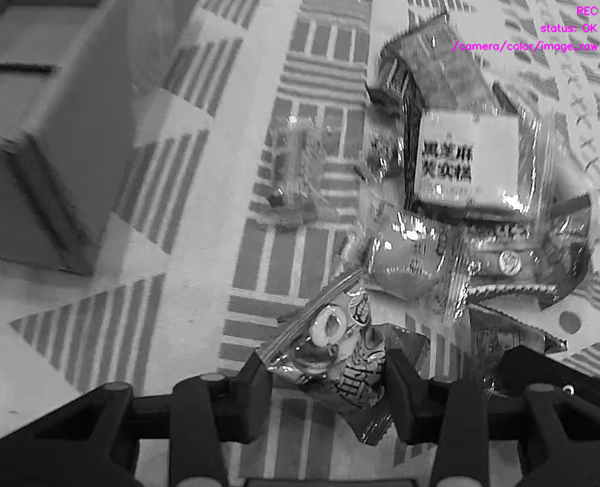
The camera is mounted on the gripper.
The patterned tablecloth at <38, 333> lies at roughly 17.1 centimeters from the camera.
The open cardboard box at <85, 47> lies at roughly 11.5 centimeters from the camera.
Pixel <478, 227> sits 21.5 centimeters from the camera.
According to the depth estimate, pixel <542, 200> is 20.2 centimeters from the camera.
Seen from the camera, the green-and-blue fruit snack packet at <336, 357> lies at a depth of 13.7 centimeters.
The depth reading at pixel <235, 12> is 27.9 centimeters.
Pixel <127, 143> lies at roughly 17.9 centimeters from the camera.
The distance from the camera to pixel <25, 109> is 20.8 centimeters.
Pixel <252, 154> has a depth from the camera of 22.9 centimeters.
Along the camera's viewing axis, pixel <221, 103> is 24.0 centimeters out.
